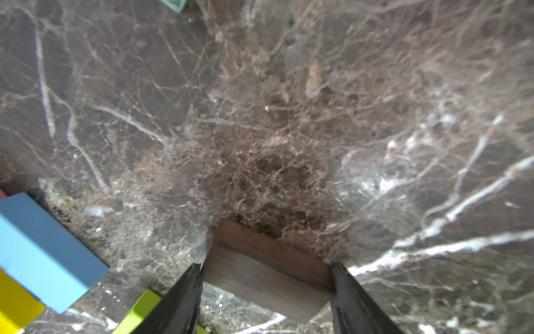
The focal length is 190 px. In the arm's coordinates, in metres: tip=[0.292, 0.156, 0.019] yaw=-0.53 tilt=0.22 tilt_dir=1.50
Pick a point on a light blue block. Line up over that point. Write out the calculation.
Light blue block: at (45, 259)
Where the gripper would land: (266, 274)
Error right in the picture: about -0.112 m
Error up in the picture: about 0.006 m
Picture right, in the arm's axes = (cos(yaw), sin(yaw)) = (cos(-0.53), sin(-0.53)) = (0.863, -0.506)
Picture up, in the arm's axes = (-sin(yaw), cos(yaw)) = (0.506, 0.863)
Move = error right * picture right + error up * picture up = -0.112 * (0.863, -0.506) + 0.006 * (0.506, 0.863) = (-0.094, 0.062) m
Goal = tip + move = (0.292, 0.156) + (-0.094, 0.062) = (0.198, 0.218) m
Distance to move = sqrt((-0.094)^2 + 0.062^2) = 0.113 m
Lined up already (within 0.02 m)? 0.113 >= 0.02, so no
